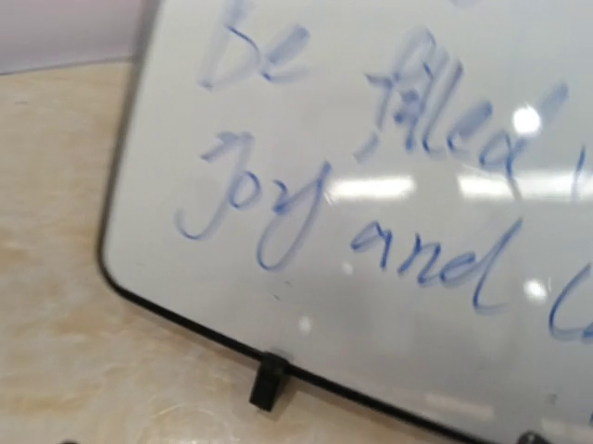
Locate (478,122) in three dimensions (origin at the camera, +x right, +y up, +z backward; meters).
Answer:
(0.085, 0.046, -0.205)

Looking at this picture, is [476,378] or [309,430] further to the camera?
[309,430]

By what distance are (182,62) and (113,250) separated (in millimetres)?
116

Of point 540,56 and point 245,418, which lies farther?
point 245,418

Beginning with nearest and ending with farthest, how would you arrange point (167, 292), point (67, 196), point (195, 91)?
point (195, 91) → point (167, 292) → point (67, 196)

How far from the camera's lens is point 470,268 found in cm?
21.5

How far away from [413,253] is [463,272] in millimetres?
25

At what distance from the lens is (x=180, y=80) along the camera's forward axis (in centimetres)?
24.4

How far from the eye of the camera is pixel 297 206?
235 mm

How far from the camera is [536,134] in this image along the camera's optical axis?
19.9cm

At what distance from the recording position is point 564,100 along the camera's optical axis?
0.633 feet

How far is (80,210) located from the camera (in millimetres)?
334

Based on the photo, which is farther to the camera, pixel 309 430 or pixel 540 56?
pixel 309 430

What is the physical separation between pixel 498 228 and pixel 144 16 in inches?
15.22

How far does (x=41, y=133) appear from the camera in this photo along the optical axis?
0.380 metres

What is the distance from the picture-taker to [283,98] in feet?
0.752

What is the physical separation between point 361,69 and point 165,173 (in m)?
0.118

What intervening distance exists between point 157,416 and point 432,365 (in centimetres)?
15.4

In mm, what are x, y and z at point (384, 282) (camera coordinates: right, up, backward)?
(45, -30, -228)

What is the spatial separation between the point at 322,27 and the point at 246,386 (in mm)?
199

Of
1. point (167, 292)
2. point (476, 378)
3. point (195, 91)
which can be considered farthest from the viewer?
point (167, 292)

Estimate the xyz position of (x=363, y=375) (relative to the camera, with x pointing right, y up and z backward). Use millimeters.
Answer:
(37, -79, -236)

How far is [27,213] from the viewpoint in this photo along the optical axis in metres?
0.331
